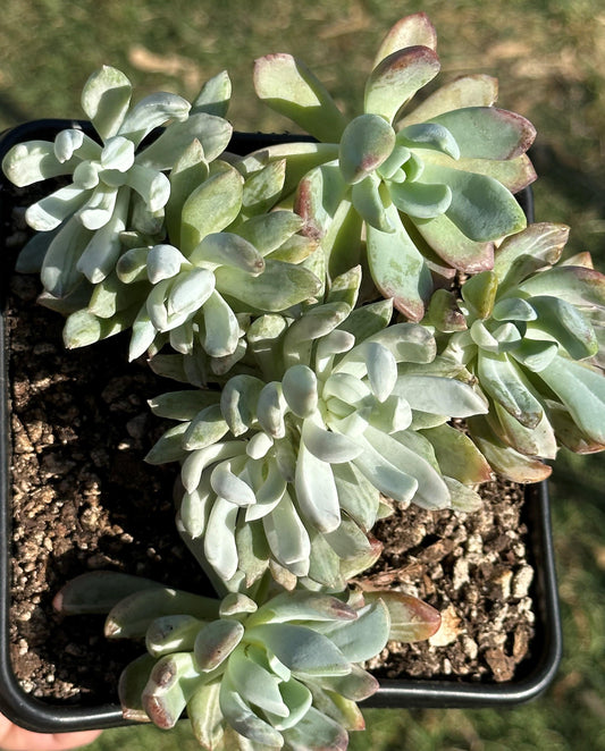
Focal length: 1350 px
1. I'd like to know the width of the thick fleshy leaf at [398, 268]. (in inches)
0.4
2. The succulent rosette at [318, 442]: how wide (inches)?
2.1
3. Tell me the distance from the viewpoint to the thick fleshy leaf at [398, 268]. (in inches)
9.4
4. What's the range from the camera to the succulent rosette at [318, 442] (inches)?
8.6
